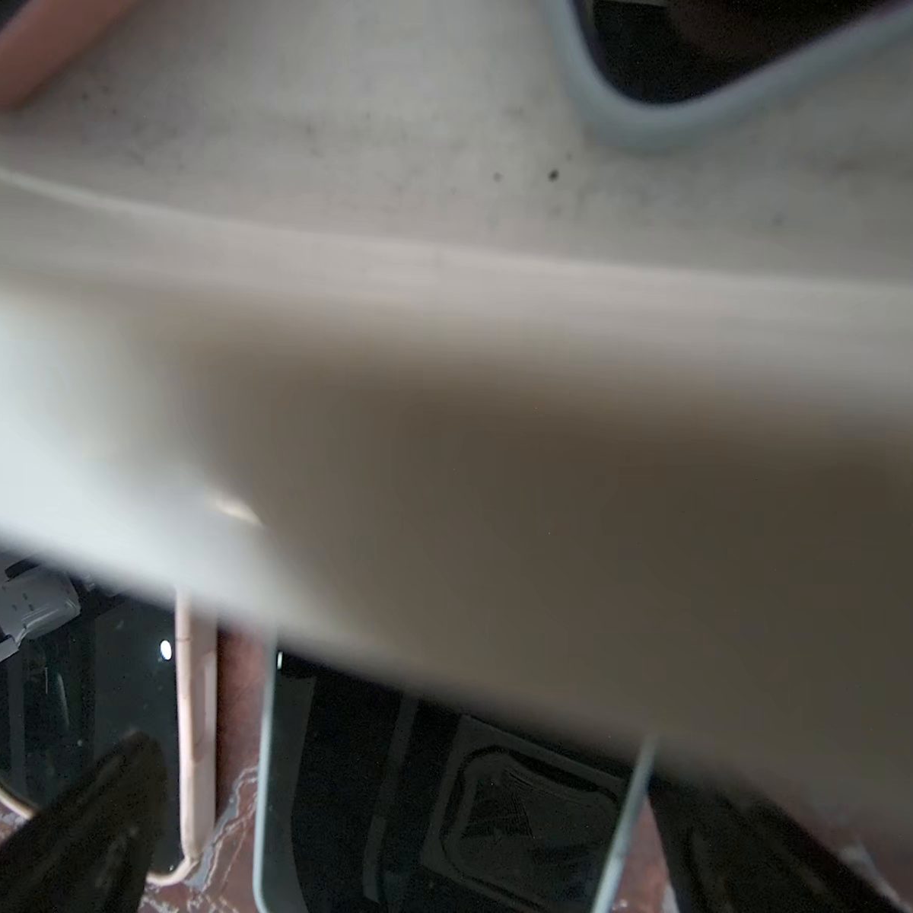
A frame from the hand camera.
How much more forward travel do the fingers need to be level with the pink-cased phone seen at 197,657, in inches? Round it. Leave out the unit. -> 1
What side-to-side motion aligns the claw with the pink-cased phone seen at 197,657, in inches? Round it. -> left by 2
